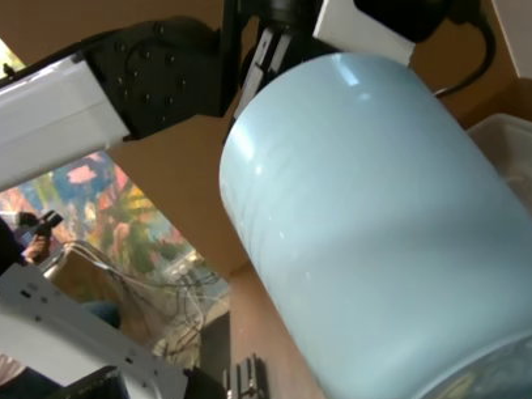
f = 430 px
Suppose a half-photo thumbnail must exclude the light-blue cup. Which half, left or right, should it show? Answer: left
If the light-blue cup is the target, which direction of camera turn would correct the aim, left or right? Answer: right
